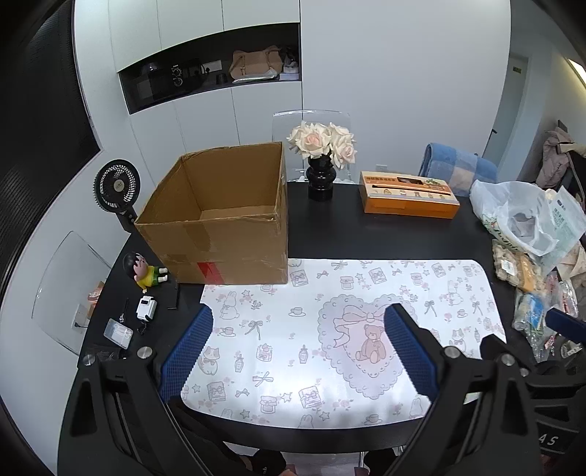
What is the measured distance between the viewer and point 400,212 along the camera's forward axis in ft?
2.142

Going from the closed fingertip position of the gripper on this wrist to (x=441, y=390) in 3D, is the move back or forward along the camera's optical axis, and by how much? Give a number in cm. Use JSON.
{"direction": "back", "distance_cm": 7.9}

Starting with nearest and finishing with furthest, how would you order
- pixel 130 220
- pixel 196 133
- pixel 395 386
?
pixel 395 386
pixel 130 220
pixel 196 133

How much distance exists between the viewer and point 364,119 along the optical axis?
1219 millimetres

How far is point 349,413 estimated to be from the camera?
327mm

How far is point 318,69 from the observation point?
996mm

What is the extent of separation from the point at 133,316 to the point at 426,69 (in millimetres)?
1784

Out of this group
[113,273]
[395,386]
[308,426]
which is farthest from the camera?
[113,273]

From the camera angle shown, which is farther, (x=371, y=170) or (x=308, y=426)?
(x=371, y=170)

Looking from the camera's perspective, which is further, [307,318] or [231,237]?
[307,318]

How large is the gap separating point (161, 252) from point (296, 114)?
1.065 meters

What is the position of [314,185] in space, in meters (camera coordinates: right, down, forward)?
(0.049, -0.174, 0.675)

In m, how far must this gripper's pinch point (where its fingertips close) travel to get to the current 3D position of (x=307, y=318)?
0.357

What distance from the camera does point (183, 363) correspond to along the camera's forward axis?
78 millimetres

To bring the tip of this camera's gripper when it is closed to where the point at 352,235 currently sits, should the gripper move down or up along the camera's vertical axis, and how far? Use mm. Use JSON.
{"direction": "up", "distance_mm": 54}

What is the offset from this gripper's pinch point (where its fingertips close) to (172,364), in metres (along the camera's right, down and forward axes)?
(-0.049, 0.013, -0.061)

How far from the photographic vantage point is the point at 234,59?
1.143 metres

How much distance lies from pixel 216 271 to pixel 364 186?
0.485 meters

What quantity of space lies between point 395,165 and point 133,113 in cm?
196.0

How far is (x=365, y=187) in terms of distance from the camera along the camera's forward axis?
64.9 cm

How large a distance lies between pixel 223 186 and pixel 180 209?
0.140m

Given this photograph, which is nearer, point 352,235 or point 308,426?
point 308,426

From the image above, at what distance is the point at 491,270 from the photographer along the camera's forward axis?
1.669 feet

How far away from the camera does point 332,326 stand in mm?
449

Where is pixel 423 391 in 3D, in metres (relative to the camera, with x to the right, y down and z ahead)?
(0.051, 0.060, 0.066)

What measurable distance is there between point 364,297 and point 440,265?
0.253 metres

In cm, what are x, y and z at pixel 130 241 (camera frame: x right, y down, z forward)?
(-58.7, -0.1, 63.1)
